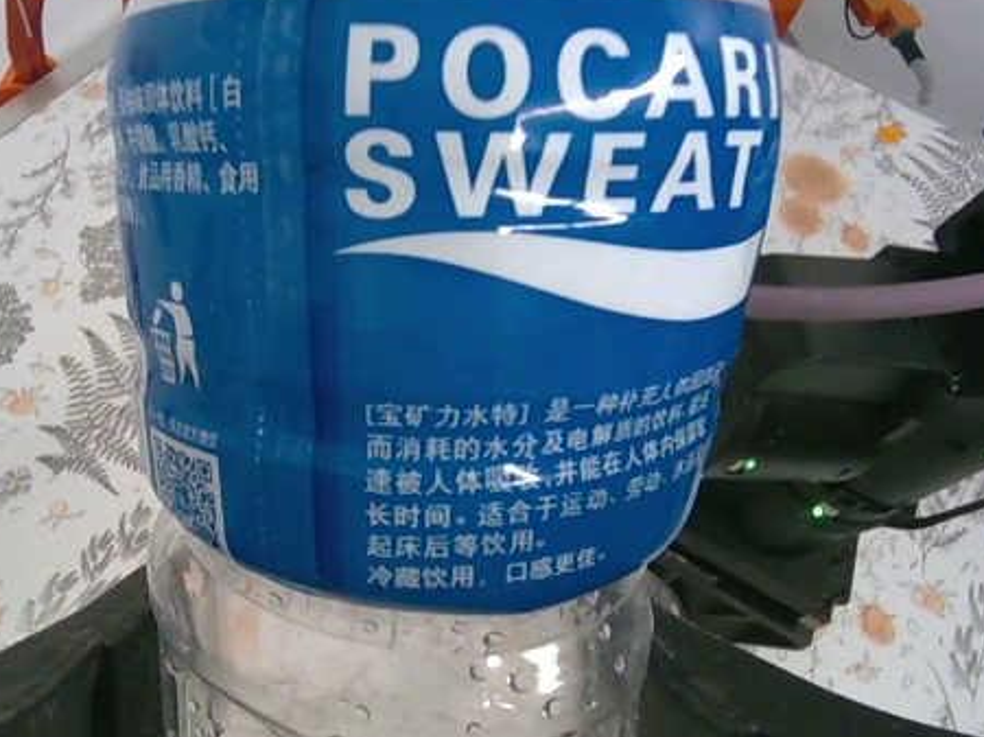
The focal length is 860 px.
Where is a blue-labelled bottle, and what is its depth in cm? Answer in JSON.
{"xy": [444, 182], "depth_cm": 5.7}
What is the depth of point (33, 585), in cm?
42.6
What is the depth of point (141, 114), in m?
0.067
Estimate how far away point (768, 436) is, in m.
0.239
